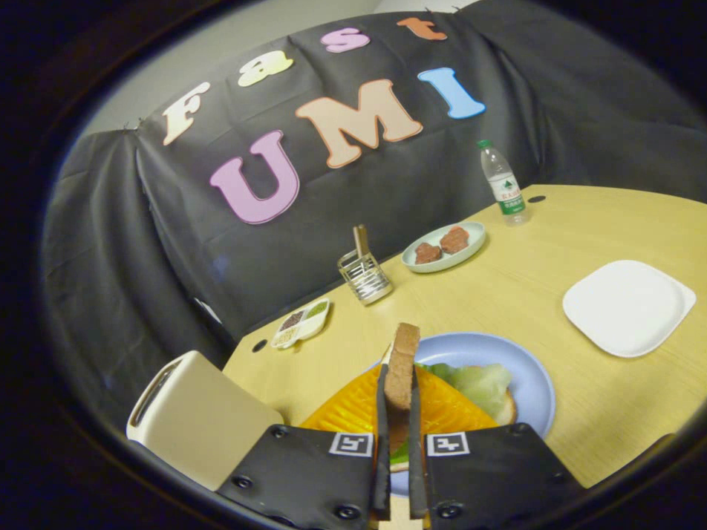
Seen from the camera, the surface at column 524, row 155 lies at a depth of 692 millimetres.
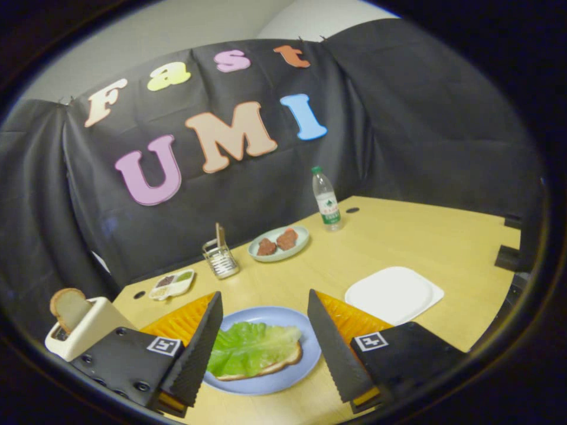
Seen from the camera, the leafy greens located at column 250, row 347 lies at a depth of 207 millimetres.
